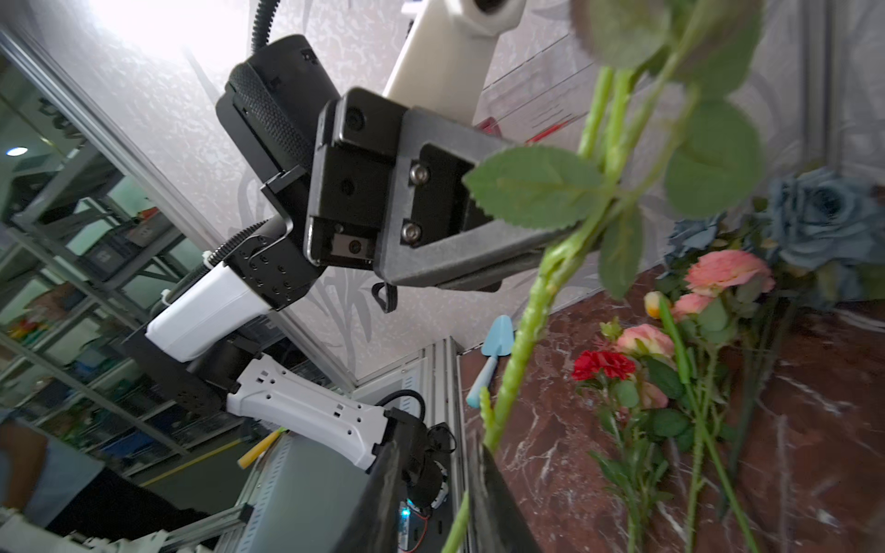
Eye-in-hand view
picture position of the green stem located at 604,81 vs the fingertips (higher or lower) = higher
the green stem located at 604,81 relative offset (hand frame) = right: 40 millimeters, then up: 94 millimeters, then forward: 23 millimeters
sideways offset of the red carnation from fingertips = right: 206 millimeters
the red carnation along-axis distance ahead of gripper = 251 millimeters
